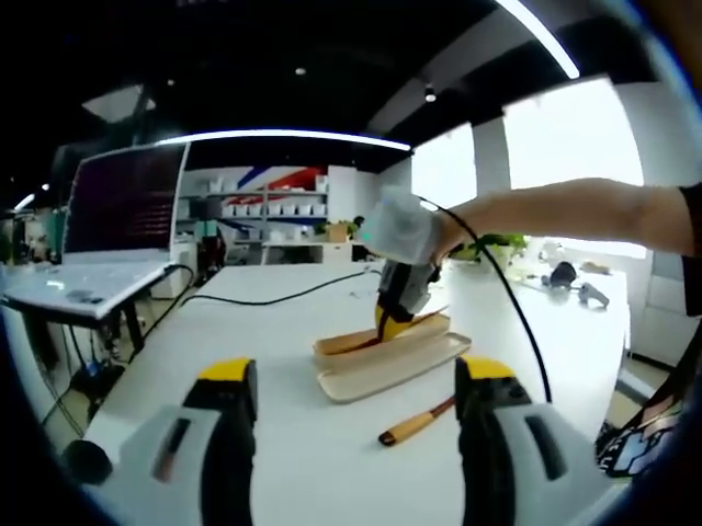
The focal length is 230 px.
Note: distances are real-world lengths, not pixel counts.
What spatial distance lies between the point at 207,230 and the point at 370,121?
3.113 metres

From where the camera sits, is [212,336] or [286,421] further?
[212,336]

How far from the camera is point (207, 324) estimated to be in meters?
0.349

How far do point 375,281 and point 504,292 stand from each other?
0.437 meters

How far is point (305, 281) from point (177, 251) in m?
2.947

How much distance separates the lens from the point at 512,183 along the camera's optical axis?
2.222 meters

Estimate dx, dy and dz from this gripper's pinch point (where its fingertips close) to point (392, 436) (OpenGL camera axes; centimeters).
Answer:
(3.1, -9.6, -2.2)

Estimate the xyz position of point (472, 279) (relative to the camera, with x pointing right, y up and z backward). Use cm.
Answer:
(43.8, -7.7, -79.9)

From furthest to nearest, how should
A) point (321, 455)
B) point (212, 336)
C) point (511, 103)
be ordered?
1. point (511, 103)
2. point (212, 336)
3. point (321, 455)

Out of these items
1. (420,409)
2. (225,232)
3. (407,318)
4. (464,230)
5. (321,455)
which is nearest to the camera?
(321,455)

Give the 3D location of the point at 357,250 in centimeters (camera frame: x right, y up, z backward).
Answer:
(-0.9, 14.3, -346.6)

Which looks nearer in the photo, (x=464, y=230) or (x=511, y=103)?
(x=464, y=230)

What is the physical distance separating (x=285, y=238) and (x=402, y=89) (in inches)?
100.22

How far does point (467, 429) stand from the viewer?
6.4 centimetres

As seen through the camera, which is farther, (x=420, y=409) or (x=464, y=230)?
(x=464, y=230)

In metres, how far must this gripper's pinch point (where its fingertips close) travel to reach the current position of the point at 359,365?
0.167

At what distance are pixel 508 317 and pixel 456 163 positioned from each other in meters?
3.419

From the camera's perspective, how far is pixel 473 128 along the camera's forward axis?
2.587 metres

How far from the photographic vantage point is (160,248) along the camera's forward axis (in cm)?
28.9

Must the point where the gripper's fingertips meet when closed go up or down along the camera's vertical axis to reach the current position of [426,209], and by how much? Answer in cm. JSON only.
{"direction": "up", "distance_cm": 10.0}

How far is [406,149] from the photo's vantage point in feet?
12.782

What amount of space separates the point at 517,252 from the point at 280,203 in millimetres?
4607

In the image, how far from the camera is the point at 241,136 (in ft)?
11.991

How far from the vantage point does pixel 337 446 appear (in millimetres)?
141

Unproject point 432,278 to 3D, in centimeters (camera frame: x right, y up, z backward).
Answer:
(8.7, -2.2, -25.7)

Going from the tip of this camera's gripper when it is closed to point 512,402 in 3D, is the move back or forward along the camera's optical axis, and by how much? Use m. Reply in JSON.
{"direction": "back", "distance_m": 0.067}

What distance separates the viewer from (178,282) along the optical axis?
8.192 ft
